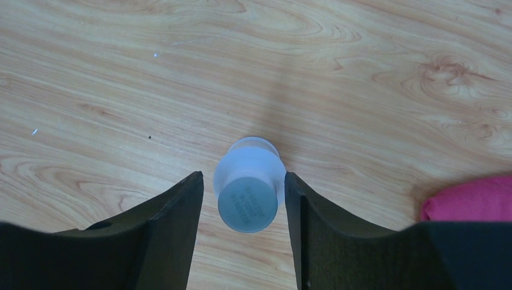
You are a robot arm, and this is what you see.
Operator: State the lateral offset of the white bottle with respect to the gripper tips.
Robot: Right by 0.4cm
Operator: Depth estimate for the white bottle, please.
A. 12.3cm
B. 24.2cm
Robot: A.
